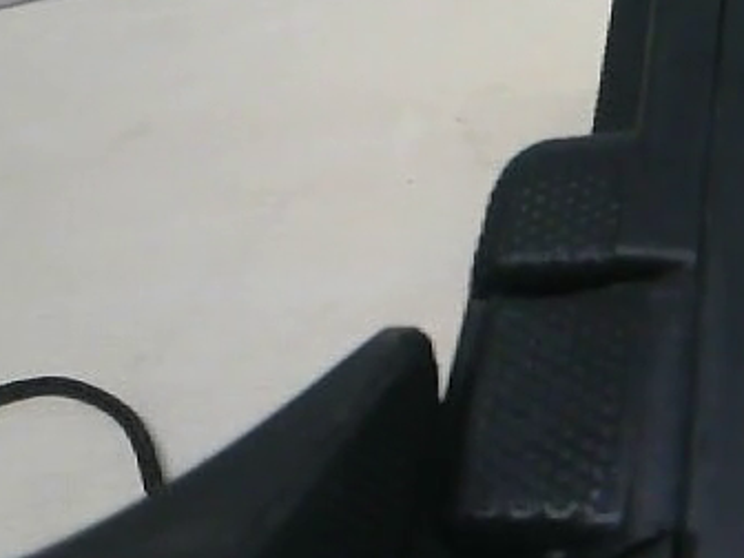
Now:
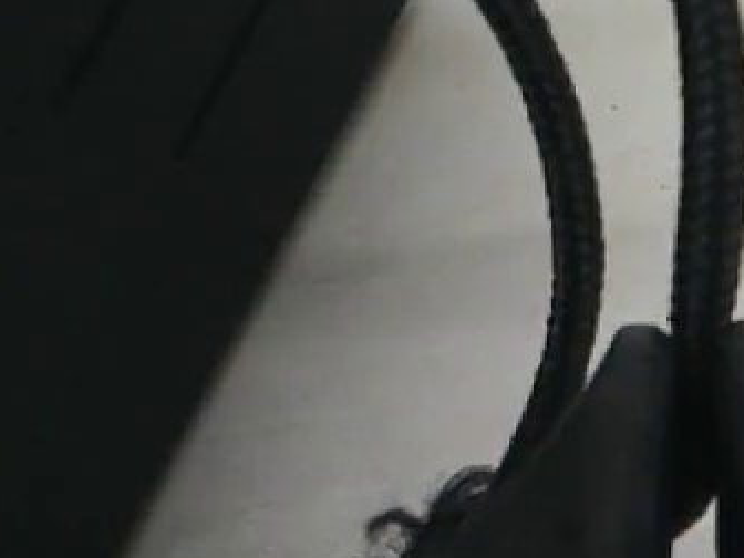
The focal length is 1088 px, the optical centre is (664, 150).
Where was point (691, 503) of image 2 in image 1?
on the gripper
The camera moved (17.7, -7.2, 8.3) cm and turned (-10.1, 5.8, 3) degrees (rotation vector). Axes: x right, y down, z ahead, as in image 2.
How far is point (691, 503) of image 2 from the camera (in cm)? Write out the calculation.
In image 1: it moves with the camera, so can't triangulate
Depth by eye ≈ 11.7 cm
